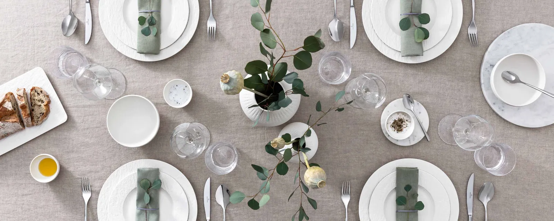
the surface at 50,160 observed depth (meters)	1.02
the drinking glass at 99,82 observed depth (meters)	0.99
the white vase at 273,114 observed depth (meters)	0.87
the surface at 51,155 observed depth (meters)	1.02
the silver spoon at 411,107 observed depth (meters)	0.98
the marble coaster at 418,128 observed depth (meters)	0.98
